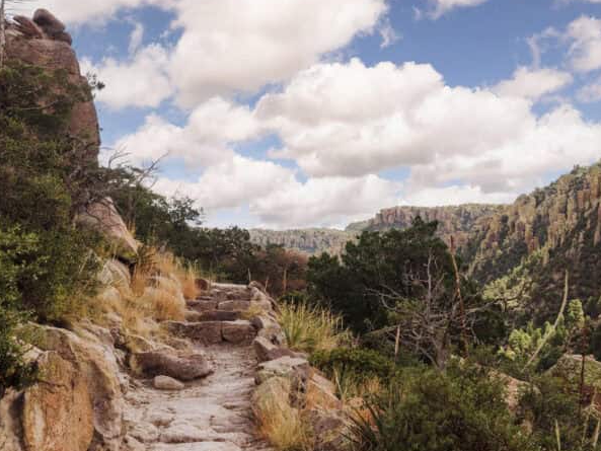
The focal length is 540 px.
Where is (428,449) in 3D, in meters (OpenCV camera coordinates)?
(1.14, 1.98, 4.78)

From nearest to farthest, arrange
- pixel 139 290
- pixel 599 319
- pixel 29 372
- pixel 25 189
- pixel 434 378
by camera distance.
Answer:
pixel 29 372
pixel 434 378
pixel 25 189
pixel 139 290
pixel 599 319

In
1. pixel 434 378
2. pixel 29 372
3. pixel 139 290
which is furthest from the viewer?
pixel 139 290

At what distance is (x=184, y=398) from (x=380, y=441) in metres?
4.01

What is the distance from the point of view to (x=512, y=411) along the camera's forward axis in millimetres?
8022

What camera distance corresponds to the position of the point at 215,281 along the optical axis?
20727mm

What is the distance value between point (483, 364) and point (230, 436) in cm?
334

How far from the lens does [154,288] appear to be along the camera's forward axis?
1256 cm

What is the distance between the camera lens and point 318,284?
18.1 meters

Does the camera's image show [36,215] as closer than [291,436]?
No

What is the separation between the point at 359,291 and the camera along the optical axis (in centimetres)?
1710

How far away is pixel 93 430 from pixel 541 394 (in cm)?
636

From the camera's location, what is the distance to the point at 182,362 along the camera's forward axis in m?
9.23

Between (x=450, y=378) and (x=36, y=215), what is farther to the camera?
(x=36, y=215)

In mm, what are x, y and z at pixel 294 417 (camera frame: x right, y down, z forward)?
(-46, 2311, 6708)

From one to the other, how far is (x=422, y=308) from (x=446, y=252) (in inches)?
440

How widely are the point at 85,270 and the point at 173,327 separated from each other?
4.07m

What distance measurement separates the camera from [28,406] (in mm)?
4474

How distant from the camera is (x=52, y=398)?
475 centimetres

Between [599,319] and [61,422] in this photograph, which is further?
[599,319]

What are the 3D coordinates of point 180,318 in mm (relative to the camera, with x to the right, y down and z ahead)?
(-2577, 2041, 12441)

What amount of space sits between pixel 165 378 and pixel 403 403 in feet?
15.6

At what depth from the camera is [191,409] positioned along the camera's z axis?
312 inches
